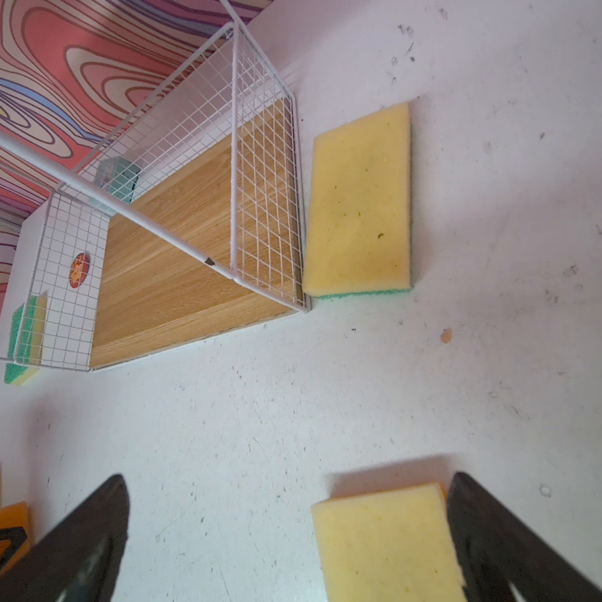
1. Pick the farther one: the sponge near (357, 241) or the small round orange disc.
The small round orange disc.
